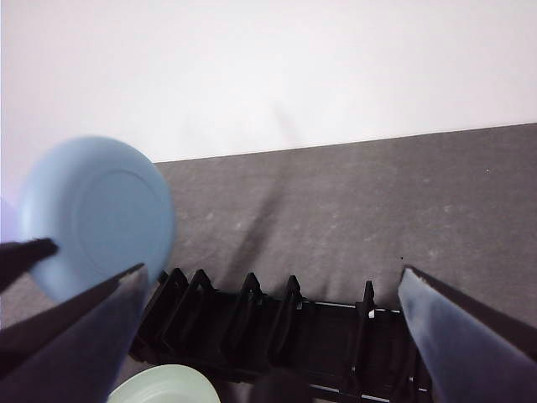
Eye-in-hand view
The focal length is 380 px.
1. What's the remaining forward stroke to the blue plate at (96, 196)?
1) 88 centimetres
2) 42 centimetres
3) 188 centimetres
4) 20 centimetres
4) 20 centimetres
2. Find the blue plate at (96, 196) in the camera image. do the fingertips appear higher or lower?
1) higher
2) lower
2) lower
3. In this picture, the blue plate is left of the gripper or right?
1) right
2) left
2) left
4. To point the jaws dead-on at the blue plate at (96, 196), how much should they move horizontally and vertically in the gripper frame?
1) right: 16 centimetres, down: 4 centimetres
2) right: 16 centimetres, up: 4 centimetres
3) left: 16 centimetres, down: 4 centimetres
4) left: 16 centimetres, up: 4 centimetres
3) left: 16 centimetres, down: 4 centimetres
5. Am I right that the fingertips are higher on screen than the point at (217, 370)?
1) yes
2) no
1) yes
